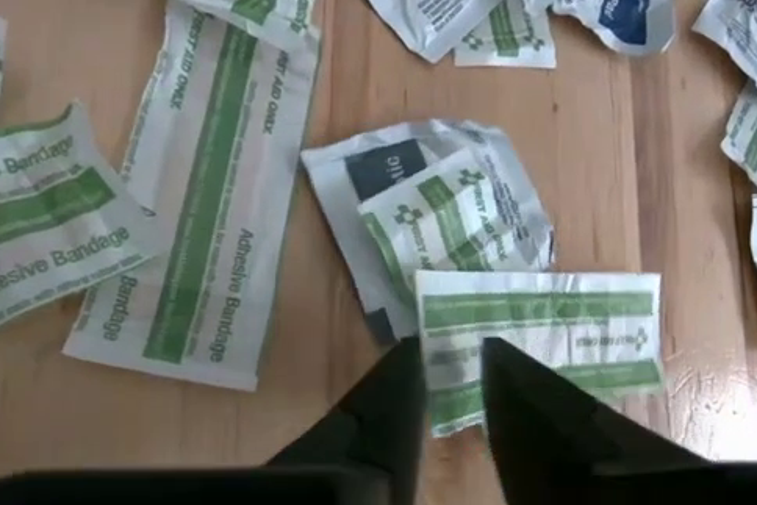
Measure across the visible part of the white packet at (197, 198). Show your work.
Real span ~ 3.2 cm
Edge pixels: (130, 180), (285, 223)
Apparent span = sqrt((285 - 130)**2 + (223 - 180)**2) = 161 px
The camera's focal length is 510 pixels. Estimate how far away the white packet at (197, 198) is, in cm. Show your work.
Distance from the camera = focal length * real span / apparent span = 510 * 3.2 / 161 = 10.1 cm
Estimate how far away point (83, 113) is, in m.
0.098
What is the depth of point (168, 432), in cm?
9.8
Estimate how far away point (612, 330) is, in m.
0.141
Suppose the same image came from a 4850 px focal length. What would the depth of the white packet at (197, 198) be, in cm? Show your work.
Distance from the camera = focal length * real span / apparent span = 4850 * 3.2 / 161 = 96.4 cm
